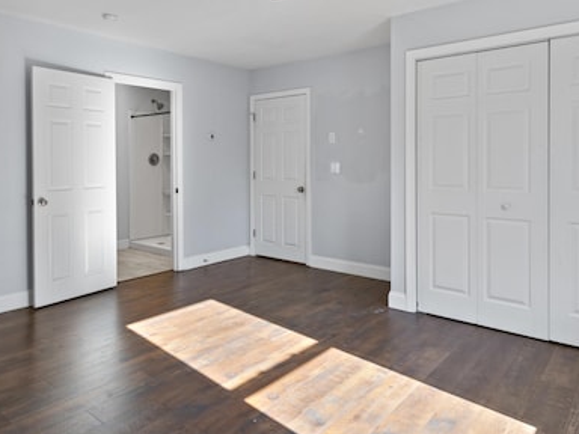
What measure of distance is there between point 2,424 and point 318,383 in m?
1.59

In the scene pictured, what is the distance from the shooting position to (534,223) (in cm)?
328

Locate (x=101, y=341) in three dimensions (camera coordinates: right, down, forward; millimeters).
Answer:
(-1300, 848, 3193)

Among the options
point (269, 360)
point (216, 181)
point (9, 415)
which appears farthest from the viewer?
point (216, 181)

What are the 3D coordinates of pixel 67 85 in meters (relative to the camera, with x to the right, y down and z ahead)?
(-1.98, -1.17, 3.90)

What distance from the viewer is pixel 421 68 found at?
3620mm

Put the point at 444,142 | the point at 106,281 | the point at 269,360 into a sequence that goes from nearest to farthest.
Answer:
the point at 269,360, the point at 444,142, the point at 106,281

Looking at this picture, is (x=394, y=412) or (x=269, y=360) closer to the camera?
(x=394, y=412)

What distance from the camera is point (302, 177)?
5.47 metres

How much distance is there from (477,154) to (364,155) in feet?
5.38

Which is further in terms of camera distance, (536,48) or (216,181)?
(216,181)

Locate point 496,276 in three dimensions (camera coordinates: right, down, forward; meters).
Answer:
(1.52, 0.42, 3.49)

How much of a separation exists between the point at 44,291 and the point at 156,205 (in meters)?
3.39

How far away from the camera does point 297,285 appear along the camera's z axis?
466 cm

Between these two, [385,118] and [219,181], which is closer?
[385,118]

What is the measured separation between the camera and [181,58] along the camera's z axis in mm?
4986

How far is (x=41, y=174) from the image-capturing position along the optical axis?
12.5ft

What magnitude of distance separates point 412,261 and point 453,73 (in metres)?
1.53

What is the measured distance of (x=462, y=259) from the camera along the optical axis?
143 inches

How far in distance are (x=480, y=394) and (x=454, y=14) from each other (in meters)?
2.65

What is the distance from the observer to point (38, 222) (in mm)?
3826

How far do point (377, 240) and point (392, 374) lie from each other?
2.29 m

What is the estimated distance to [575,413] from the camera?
94.8 inches
